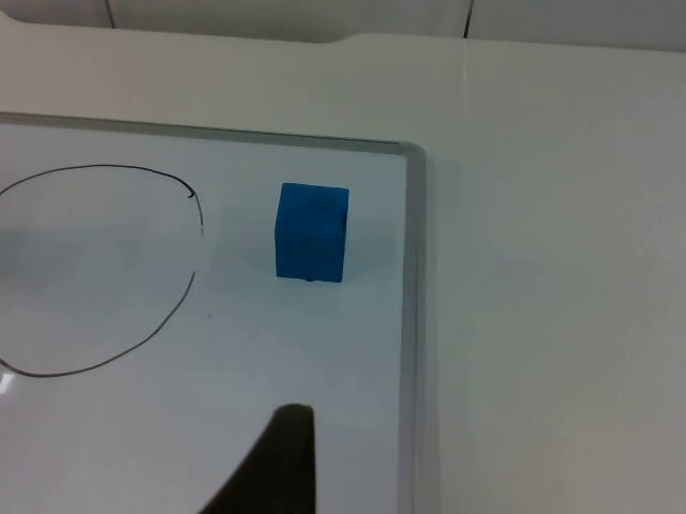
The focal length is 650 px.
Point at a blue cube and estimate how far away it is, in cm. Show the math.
Pixel: (311, 231)
Endpoints: (306, 279), (314, 186)
Size in pixels = √((314 - 306)² + (279 - 186)²) = 93 px
Actual size ≈ 6.8 cm
Depth = focal length × actual size / size in pixels = 650 × 6.8 / 93 = 47.5 cm
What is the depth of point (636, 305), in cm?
47.7
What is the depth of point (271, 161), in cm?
56.7
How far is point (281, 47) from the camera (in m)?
0.69
